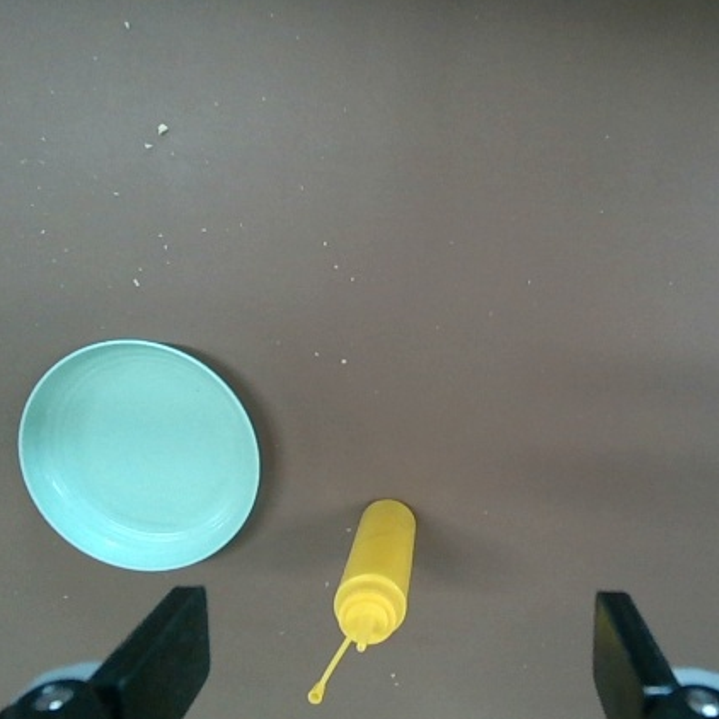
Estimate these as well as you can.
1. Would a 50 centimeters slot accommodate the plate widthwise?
yes
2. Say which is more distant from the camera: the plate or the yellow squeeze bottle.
the plate
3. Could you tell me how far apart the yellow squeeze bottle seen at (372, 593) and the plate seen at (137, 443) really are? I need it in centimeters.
26.2 centimeters
